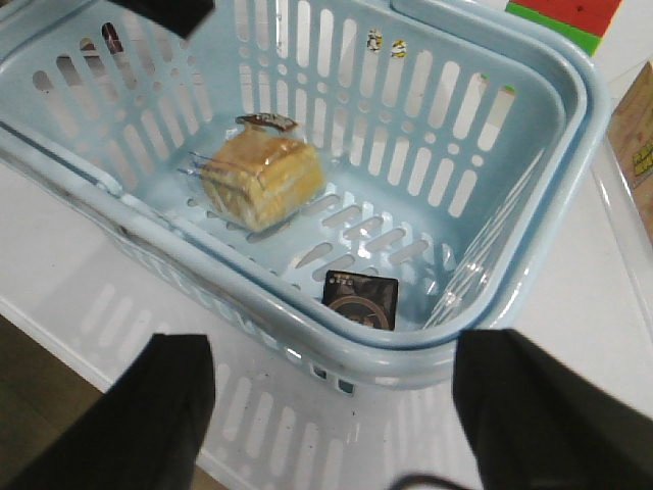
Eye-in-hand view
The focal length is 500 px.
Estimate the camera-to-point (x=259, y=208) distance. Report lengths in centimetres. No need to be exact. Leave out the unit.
38

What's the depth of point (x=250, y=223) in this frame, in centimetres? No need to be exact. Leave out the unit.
40

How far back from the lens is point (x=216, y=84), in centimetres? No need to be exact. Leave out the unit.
44

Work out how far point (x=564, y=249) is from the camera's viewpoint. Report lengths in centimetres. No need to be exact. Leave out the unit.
43

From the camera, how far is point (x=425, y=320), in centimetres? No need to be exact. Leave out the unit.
39

